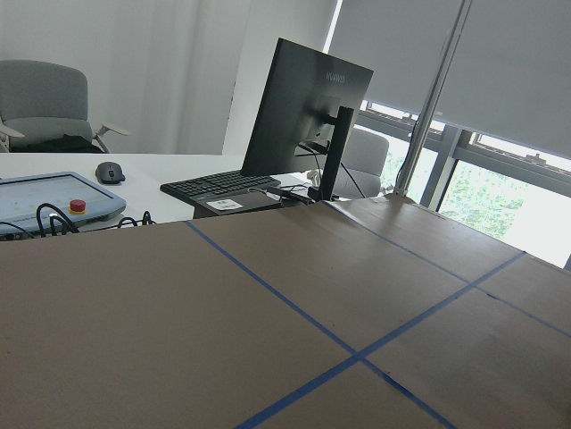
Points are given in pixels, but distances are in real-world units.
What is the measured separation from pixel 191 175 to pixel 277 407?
0.975 metres

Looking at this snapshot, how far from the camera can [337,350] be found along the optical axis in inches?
20.11

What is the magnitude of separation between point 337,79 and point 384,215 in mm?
375

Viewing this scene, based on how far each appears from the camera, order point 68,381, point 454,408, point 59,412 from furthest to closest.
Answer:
point 454,408 → point 68,381 → point 59,412

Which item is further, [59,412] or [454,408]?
[454,408]

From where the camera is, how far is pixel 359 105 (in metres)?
1.246

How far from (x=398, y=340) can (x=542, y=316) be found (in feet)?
1.182

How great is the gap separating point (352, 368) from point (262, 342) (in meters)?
0.110

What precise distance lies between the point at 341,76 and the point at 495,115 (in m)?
1.410

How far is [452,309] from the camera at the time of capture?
0.686 meters

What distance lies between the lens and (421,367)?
1.707 ft

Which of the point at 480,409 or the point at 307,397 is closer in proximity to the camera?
the point at 307,397

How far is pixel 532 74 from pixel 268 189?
1.599 metres

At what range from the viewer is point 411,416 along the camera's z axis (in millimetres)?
439

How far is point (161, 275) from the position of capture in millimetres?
567

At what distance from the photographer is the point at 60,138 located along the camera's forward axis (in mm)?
1932

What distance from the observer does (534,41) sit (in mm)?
1975

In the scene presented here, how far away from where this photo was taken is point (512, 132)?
2.092 m

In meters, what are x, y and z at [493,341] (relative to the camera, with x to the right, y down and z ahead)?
(0.315, 0.190, 0.625)

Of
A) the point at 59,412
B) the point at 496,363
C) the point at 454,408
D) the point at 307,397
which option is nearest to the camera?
the point at 59,412

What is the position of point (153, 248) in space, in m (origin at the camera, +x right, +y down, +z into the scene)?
(-0.201, 0.050, 0.629)

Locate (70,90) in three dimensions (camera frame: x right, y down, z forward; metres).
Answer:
(-1.027, -0.598, 1.970)

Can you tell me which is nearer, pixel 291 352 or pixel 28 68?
pixel 291 352
